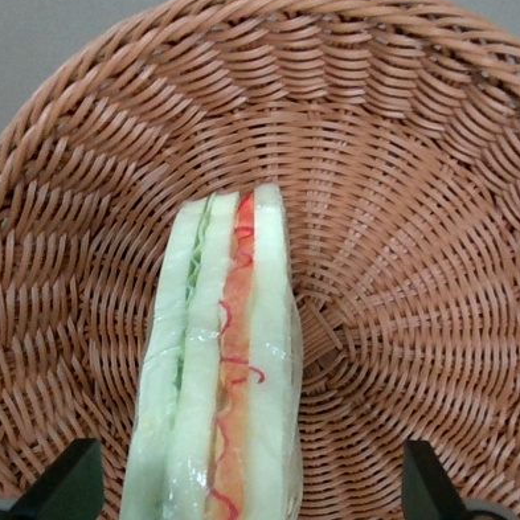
Find the reddish-brown woven basket and give the pixel. Answer: [463, 224]
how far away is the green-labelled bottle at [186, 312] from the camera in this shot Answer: not in view
Locate a sandwich and estimate the distance from the camera (centimeters). Answer: [220, 396], 16.5 cm
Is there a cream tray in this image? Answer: no
